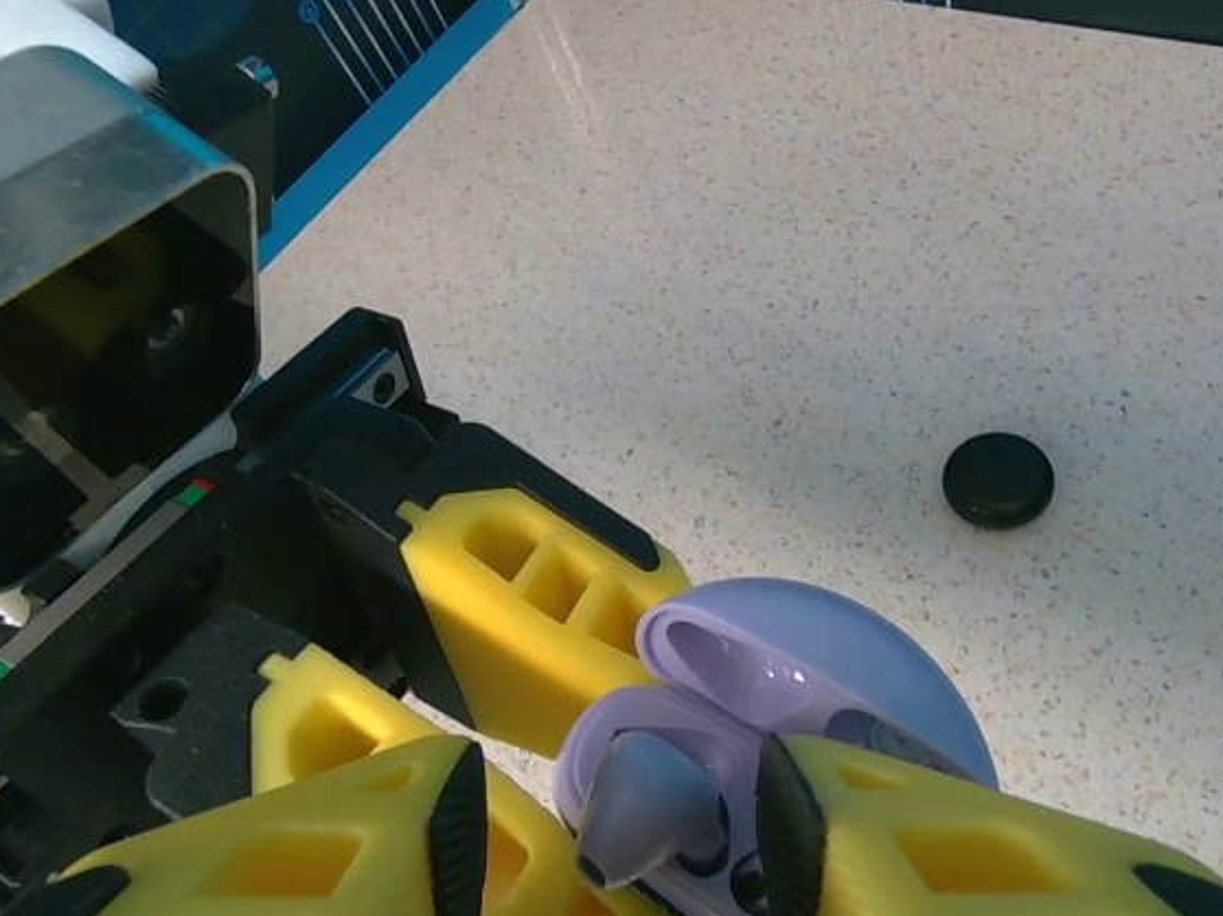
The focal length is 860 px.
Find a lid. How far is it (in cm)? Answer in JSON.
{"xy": [796, 658], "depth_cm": 10.1}
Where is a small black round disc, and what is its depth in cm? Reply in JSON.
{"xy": [996, 481], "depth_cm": 40.1}
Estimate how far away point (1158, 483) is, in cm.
39.5
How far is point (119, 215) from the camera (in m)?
0.07
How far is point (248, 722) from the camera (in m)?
0.11
